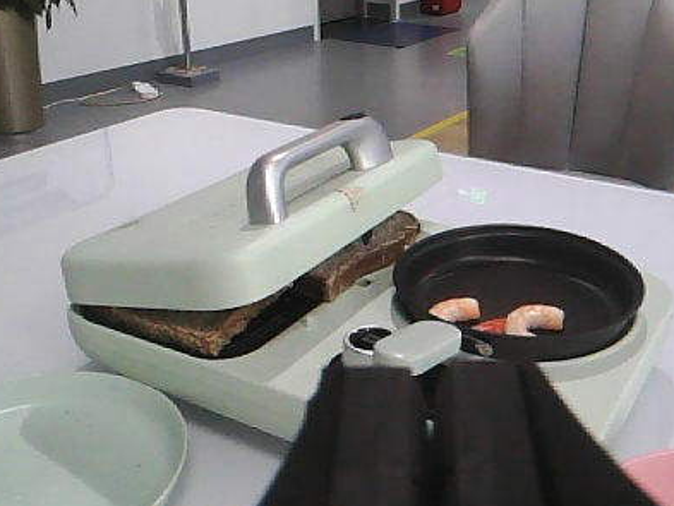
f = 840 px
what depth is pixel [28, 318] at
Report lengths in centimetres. About 69 centimetres.
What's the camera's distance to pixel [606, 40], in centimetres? About 174 centimetres.
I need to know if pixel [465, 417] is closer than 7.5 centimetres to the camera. Nope.
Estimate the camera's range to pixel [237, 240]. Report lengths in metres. About 0.49 metres.
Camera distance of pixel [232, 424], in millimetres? About 542 millimetres.
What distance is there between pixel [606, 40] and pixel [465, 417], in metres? About 1.79 metres.
